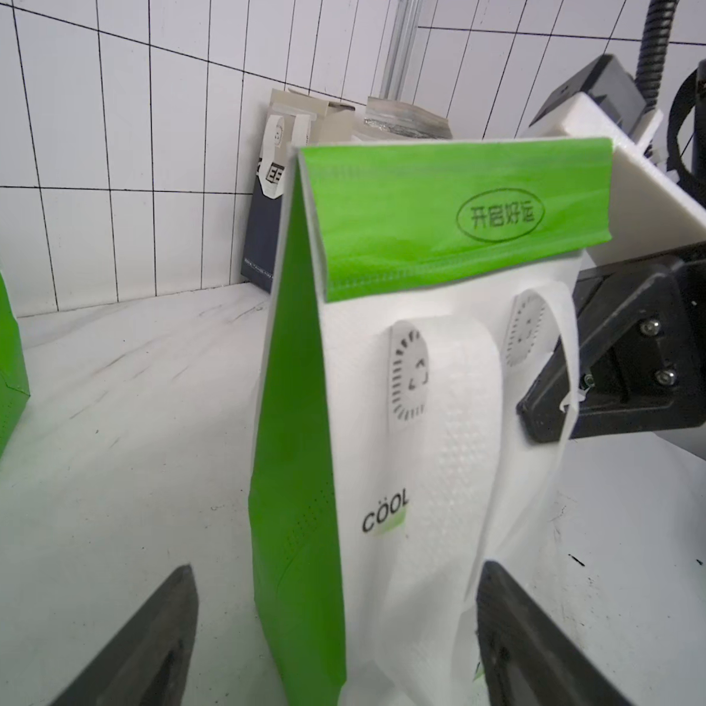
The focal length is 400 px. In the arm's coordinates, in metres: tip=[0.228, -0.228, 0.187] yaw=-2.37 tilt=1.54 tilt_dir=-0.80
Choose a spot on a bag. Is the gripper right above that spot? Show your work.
Bag: pixel (386, 231)
Spot straight below the gripper: below the picture
Offset right in the picture ~ 0.001 m
Offset up in the picture ~ 0.034 m
Picture right, in the arm's axes = (cos(yaw), sin(yaw)) = (cos(-2.37), sin(-2.37)) = (-0.717, -0.697)
Picture up, in the arm's axes = (-sin(yaw), cos(yaw)) = (0.697, -0.717)
Move = offset right * picture right + offset up * picture up = 0.001 * (-0.717, -0.697) + 0.034 * (0.697, -0.717) = (0.023, -0.025) m
Target = tip + move = (0.228, -0.228) + (0.023, -0.025) = (0.251, -0.253) m
Distance to move = sqrt(0.023**2 + (-0.025)**2) = 0.034 m
Lined up (within 0.02 m)? 0.034 >= 0.02, so no
